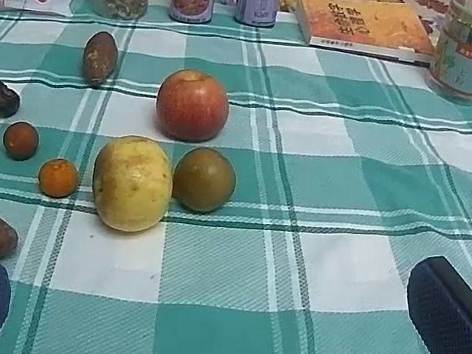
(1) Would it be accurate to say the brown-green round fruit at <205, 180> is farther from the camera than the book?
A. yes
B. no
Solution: B
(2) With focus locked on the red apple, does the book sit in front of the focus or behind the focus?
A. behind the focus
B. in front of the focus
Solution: A
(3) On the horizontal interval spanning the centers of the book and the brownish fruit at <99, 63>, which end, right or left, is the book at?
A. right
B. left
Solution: A
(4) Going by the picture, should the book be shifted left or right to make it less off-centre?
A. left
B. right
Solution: A
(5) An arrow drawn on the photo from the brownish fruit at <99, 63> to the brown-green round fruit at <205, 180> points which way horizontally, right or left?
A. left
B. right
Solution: B
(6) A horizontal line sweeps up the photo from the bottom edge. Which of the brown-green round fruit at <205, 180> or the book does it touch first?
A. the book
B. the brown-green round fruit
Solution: B
